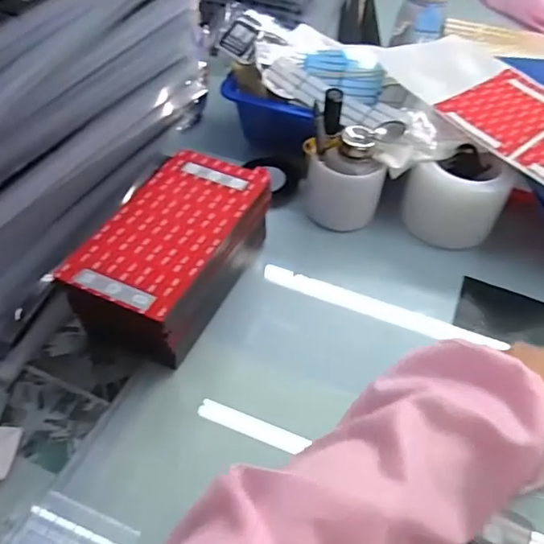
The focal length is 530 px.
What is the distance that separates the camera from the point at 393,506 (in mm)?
267

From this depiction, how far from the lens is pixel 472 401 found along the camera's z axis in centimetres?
33.2

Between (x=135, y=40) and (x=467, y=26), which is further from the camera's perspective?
(x=467, y=26)

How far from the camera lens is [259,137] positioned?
689mm

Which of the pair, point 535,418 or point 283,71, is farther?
point 283,71

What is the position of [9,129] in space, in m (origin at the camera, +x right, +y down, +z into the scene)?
(-0.171, -0.092, 0.344)

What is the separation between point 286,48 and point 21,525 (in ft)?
1.915

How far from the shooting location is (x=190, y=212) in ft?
1.572

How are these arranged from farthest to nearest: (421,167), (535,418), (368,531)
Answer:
(421,167) → (535,418) → (368,531)

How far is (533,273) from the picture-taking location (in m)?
0.645

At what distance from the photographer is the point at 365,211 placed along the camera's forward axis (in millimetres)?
618

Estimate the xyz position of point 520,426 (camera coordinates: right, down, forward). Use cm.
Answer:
(15.2, 9.4, 32.2)

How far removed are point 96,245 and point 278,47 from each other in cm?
37.9

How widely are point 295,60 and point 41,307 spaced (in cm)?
42.2

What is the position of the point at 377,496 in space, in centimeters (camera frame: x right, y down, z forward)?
(5.4, 11.5, 27.2)

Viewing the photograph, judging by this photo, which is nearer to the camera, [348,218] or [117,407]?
[117,407]

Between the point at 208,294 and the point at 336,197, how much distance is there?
0.196m

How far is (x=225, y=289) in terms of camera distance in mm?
529

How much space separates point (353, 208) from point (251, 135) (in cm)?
18.9

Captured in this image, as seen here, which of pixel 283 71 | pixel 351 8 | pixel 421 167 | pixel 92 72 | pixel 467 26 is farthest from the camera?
pixel 351 8

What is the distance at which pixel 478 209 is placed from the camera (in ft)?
1.889

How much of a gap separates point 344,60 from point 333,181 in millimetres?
188

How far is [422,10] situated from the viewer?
2.505 ft
